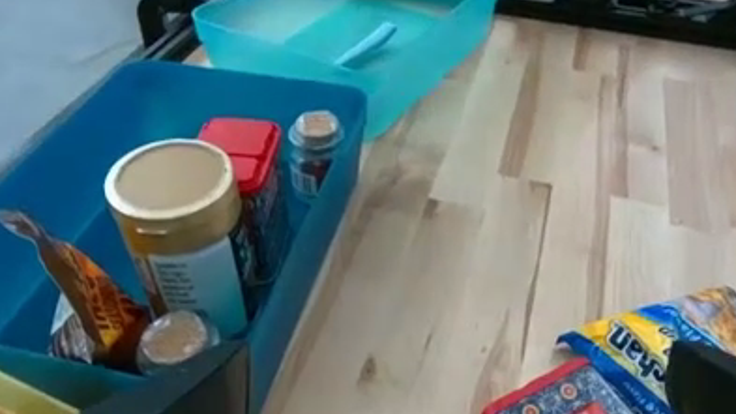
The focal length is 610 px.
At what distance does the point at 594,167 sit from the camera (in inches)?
18.81

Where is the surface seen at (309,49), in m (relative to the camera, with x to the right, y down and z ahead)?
(-0.056, -0.153, 0.618)

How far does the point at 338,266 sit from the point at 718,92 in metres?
0.414

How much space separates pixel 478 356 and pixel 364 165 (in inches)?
7.59

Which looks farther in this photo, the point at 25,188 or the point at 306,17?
the point at 306,17

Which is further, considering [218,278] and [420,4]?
[420,4]

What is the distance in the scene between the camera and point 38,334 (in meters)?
0.363

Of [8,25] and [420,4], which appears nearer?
[420,4]

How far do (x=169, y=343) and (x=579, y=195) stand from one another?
31.2cm

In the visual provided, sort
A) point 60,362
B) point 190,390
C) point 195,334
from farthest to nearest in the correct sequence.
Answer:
point 195,334 → point 60,362 → point 190,390

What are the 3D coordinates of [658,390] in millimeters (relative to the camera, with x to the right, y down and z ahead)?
(148, 93, 292)

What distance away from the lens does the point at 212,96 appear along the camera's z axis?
46.9 cm

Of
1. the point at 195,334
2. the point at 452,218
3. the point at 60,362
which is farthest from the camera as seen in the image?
the point at 452,218

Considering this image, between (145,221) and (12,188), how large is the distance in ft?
0.507

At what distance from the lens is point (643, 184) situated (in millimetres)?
461

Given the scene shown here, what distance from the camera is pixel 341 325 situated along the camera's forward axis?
1.198ft

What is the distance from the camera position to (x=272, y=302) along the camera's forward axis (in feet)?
0.976

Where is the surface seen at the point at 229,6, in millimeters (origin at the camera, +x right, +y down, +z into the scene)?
(-121, -176, 562)

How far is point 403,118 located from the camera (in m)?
0.530

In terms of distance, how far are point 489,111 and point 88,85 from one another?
2.206 metres

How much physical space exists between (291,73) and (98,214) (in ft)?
0.578

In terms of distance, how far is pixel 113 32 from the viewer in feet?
8.848

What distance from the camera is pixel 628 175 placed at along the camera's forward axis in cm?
46.9
